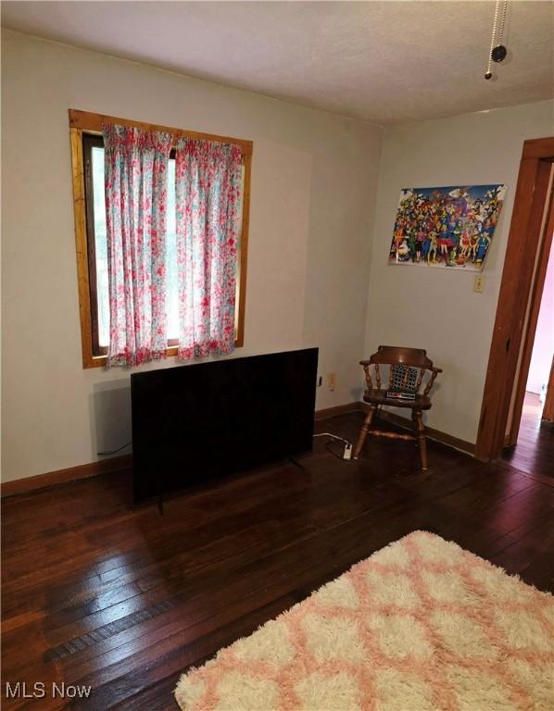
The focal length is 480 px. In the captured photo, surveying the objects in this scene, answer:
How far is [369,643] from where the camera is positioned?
1887mm

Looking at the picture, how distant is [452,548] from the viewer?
2.49 metres

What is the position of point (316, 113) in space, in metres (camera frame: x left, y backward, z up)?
(-0.29, -3.48, 1.77)

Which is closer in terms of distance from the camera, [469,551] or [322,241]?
[469,551]

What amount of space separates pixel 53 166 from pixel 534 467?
3685 mm

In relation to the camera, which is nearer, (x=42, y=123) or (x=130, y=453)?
(x=42, y=123)

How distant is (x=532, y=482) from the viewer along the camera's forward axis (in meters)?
3.25

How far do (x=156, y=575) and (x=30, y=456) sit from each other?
1.14m

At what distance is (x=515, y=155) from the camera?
316 cm

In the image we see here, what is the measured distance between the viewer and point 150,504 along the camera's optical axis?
9.10ft

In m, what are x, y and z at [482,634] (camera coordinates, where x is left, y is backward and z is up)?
(-0.84, -1.96, -1.15)

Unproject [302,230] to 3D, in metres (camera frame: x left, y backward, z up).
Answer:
(-0.19, -3.63, 0.95)

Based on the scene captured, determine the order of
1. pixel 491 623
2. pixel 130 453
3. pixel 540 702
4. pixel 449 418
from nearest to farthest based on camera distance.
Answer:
pixel 540 702
pixel 491 623
pixel 130 453
pixel 449 418

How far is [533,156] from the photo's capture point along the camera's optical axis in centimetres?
307

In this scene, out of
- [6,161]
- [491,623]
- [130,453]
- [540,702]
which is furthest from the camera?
[130,453]

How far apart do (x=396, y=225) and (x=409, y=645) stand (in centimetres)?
306

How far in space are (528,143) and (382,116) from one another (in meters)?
1.05

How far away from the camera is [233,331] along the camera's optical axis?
11.2 ft

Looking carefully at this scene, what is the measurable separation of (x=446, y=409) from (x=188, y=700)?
110 inches

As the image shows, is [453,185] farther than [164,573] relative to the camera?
Yes

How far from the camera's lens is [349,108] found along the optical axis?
11.1 feet

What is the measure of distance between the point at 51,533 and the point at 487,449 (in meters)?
2.90

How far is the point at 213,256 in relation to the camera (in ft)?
10.4
